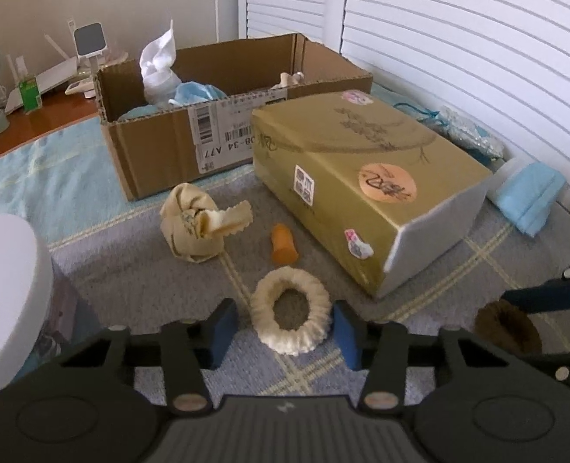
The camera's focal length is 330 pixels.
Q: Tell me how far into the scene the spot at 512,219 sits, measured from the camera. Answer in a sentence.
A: Seen from the camera, the spot at 512,219 lies at a depth of 209 millimetres.
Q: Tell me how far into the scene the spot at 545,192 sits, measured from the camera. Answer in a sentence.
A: Seen from the camera, the spot at 545,192 lies at a depth of 200 millimetres.
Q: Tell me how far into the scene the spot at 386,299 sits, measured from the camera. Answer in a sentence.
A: Seen from the camera, the spot at 386,299 lies at a depth of 173 millimetres.
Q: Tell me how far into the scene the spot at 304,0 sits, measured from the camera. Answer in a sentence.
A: Seen from the camera, the spot at 304,0 lies at a depth of 536 millimetres.
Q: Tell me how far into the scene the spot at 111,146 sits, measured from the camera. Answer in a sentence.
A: Seen from the camera, the spot at 111,146 lies at a depth of 185 millimetres.
